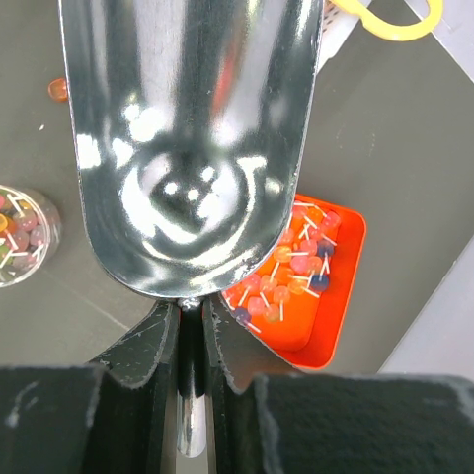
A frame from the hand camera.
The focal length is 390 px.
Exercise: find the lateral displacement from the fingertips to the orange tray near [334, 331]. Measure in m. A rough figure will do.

0.15m right.

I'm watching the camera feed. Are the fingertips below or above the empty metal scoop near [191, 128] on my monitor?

Below.

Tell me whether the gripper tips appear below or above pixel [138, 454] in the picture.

Above.

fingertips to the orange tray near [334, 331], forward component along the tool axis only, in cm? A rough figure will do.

About 12cm.

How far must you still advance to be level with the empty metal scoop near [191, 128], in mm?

About 16mm.

